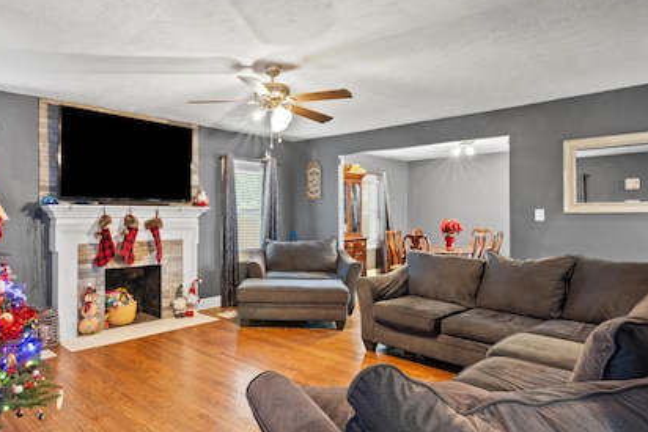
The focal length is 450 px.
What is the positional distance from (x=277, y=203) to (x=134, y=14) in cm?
418

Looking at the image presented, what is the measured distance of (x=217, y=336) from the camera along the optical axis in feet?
14.1

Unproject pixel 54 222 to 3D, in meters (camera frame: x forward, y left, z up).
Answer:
(4.02, 2.63, -0.06)

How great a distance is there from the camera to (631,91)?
4404mm

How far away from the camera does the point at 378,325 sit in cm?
389

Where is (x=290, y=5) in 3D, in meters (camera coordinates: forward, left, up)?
(2.40, 0.19, 1.13)

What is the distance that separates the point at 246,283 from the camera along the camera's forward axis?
15.6ft

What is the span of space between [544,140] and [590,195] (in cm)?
67

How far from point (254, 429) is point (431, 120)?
164 inches

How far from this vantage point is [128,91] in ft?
12.7

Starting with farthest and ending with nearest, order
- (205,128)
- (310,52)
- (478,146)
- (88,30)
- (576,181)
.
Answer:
(478,146)
(205,128)
(576,181)
(310,52)
(88,30)

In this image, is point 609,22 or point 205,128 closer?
point 609,22

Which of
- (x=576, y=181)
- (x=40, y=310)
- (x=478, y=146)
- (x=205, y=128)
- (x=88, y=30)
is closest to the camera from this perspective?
(x=88, y=30)

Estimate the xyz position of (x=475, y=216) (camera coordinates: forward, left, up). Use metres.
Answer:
(8.76, -2.73, 0.01)

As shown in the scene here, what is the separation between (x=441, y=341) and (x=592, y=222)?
217 cm

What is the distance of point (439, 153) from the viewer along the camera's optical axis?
839cm

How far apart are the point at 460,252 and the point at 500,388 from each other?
4.78 metres

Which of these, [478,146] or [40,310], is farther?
[478,146]

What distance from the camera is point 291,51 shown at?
304 cm

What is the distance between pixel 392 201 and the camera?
9159 mm

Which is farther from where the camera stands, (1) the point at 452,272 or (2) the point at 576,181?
(2) the point at 576,181

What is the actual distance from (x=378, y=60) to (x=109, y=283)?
3.77m

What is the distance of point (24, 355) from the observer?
6.09 ft
